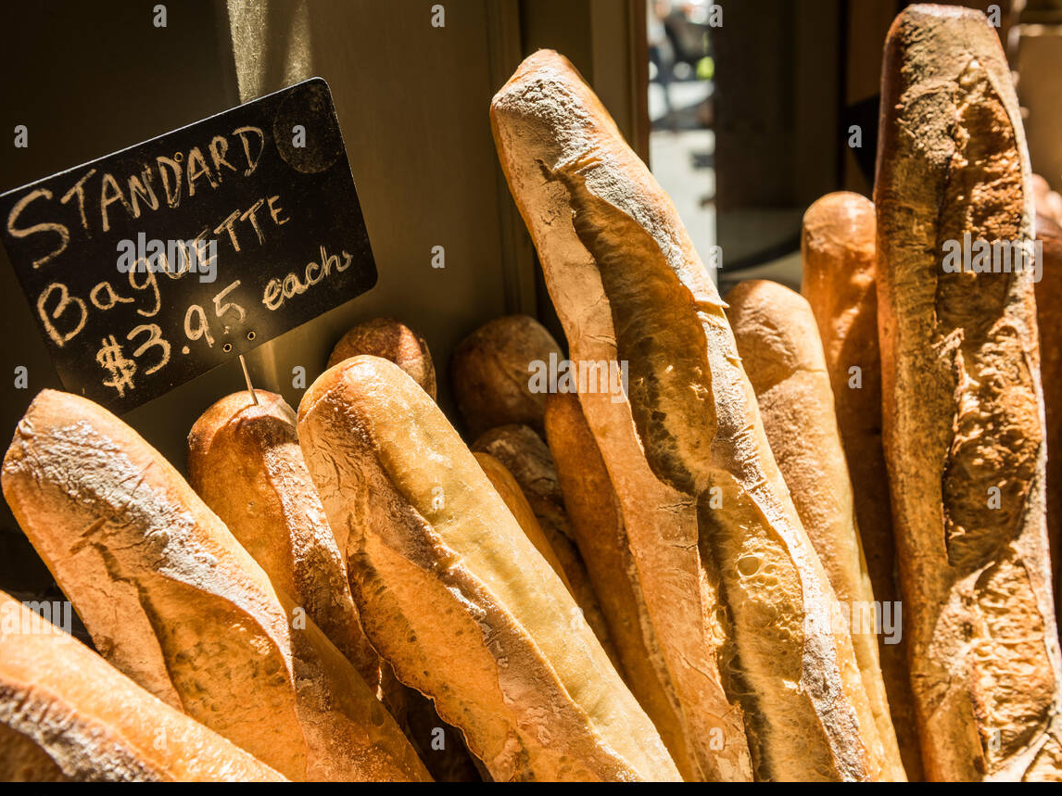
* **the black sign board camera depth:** 52.4 cm
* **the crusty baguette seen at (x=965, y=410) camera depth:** 60.4 cm
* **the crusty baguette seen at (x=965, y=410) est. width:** 7.5 cm
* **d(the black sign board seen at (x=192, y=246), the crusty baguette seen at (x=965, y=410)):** 37.0 cm
